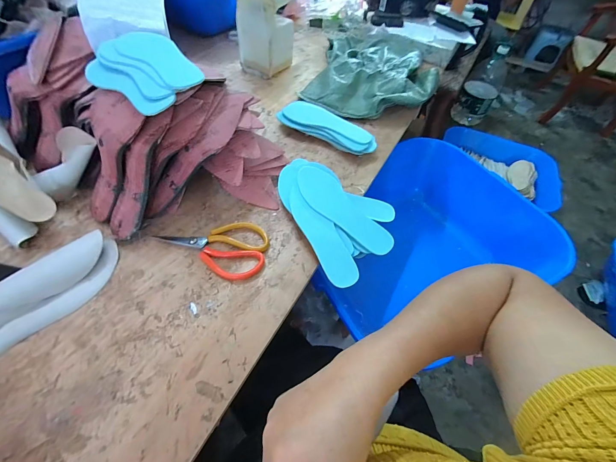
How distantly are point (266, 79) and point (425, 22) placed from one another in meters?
0.658

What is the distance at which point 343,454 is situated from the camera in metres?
0.186

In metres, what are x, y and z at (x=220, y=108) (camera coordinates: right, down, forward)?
(-0.155, -0.217, 0.491)

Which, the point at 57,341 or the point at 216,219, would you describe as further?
the point at 216,219

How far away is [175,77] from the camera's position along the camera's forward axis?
37.3 cm

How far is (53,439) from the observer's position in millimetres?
314

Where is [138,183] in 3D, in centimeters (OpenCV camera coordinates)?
(-26.5, -7.4, 43.6)

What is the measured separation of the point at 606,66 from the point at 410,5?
1.628m

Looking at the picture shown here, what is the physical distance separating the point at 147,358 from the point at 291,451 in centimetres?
27.3

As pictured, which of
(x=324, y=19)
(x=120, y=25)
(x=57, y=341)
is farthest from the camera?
(x=324, y=19)

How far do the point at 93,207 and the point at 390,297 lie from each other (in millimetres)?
686

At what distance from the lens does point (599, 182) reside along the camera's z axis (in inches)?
63.79

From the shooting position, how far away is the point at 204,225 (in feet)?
1.639

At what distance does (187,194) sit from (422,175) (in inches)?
27.34

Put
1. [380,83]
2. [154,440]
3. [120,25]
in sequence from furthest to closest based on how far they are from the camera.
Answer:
1. [380,83]
2. [120,25]
3. [154,440]

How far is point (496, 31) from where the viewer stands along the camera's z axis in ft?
5.408

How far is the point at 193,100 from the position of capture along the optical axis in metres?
0.449

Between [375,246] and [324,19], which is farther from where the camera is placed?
[324,19]

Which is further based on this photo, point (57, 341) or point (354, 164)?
point (354, 164)

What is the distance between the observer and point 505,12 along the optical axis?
6.597 feet

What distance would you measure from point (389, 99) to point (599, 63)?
200.8cm

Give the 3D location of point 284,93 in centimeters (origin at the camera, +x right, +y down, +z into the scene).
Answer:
(-6.5, -38.0, 77.1)

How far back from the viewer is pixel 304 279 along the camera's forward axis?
0.450m
